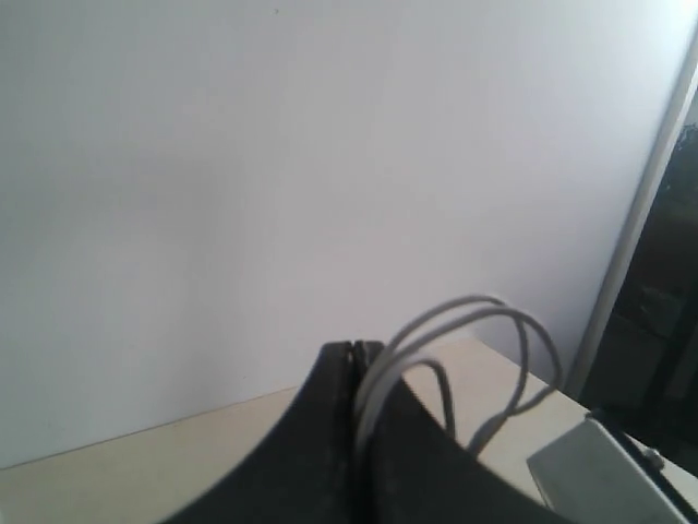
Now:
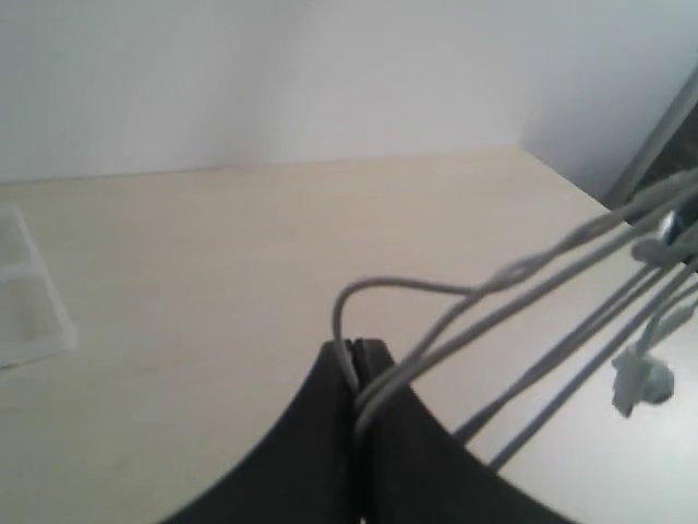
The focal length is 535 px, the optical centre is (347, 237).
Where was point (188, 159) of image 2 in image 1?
[151, 427]
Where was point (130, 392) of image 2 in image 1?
out of view
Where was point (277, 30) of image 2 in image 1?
[228, 304]
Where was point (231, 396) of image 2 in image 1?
out of view
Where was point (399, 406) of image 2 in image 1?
on the gripper
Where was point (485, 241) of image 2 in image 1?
hidden
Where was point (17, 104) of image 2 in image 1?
out of view
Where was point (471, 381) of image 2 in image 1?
out of view
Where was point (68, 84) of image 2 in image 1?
[39, 387]
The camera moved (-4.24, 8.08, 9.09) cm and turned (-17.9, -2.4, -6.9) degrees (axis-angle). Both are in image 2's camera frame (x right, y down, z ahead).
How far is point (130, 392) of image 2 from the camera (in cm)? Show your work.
Same point in image 1: out of view, so can't triangulate
Depth by eye ≈ 39.9 cm
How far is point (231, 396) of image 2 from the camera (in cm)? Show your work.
Same point in image 1: out of view, so can't triangulate
Depth by eye ≈ 41.9 cm
